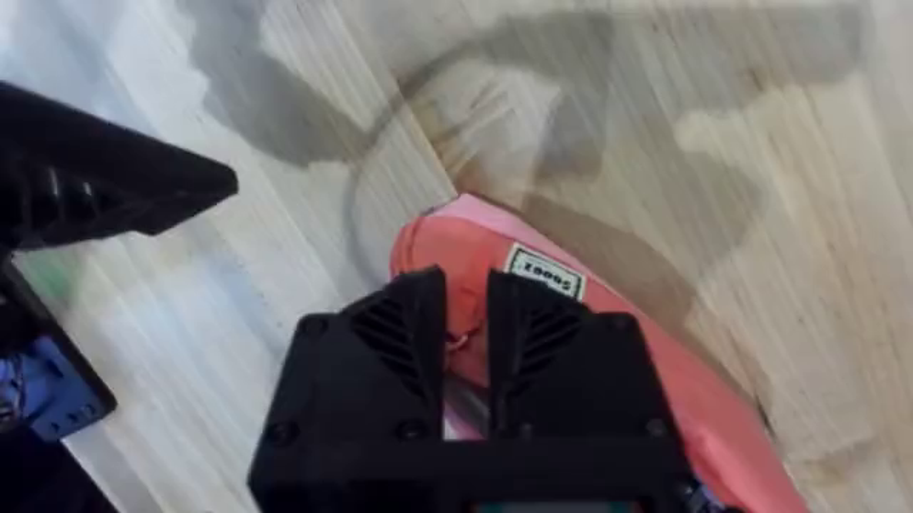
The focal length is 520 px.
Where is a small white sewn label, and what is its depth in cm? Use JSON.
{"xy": [531, 264], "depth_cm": 23.6}
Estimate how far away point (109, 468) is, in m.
0.388
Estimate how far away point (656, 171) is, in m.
0.251
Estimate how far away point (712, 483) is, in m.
0.212
